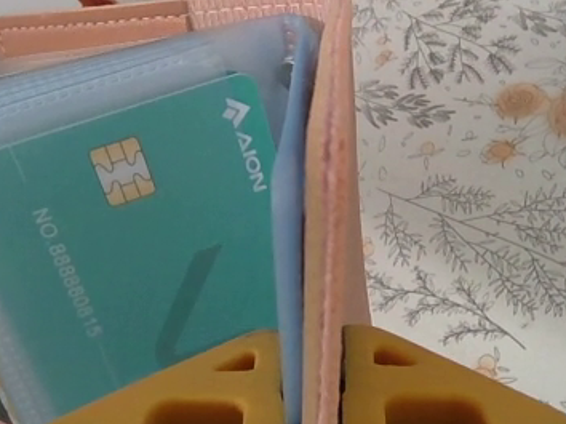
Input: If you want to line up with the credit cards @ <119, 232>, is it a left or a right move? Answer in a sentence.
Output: With the gripper as reference, the credit cards @ <119, 232> sits to the left.
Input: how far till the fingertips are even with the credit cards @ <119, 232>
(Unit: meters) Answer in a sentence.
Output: Projected onto the approach axis, the distance from the fingertips to the credit cards @ <119, 232> comes to 0.024 m.
